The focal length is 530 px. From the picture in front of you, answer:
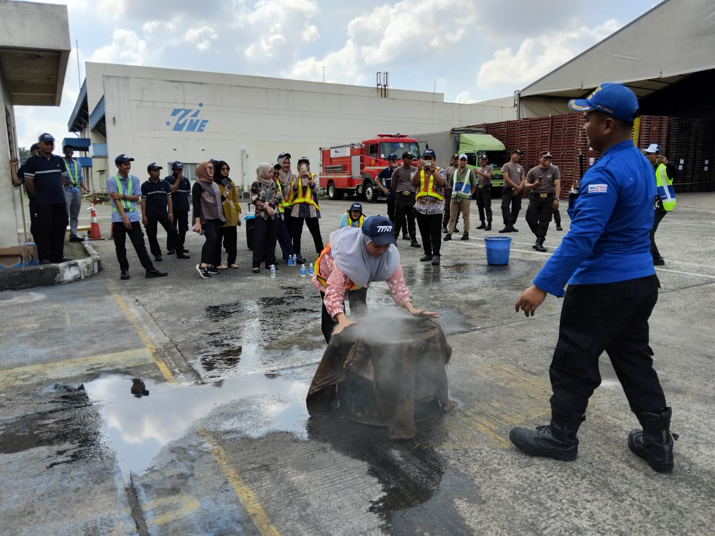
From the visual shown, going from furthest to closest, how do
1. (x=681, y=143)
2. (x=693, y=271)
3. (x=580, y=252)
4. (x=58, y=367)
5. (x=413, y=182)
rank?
1. (x=681, y=143)
2. (x=413, y=182)
3. (x=693, y=271)
4. (x=58, y=367)
5. (x=580, y=252)

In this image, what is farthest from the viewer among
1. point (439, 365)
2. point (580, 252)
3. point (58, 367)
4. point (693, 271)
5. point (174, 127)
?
point (174, 127)

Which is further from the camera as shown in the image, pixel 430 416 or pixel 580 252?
pixel 430 416

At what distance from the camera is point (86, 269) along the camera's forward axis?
8023 mm

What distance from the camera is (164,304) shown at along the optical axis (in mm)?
6426

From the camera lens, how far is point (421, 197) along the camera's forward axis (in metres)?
8.70

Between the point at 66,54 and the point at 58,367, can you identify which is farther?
the point at 66,54

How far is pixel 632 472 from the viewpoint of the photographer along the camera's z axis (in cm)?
272

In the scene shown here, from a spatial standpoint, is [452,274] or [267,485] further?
[452,274]

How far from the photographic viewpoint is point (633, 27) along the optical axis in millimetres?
21391

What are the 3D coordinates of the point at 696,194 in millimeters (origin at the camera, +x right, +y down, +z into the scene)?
(14528, -3170, 22812)

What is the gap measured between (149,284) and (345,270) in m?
5.11

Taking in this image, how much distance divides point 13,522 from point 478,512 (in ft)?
6.92

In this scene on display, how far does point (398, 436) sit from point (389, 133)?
3636 cm

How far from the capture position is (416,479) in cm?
271

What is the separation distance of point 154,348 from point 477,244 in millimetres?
7552

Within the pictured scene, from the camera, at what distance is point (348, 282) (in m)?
3.45

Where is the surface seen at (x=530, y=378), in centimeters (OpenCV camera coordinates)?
(129, 83, 399)

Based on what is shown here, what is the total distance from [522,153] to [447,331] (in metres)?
21.4

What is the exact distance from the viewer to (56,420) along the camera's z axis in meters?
3.42

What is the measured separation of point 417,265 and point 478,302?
246 cm

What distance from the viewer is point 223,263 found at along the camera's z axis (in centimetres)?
921

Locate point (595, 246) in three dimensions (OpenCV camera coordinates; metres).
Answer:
(1.19, -0.11, 2.67)
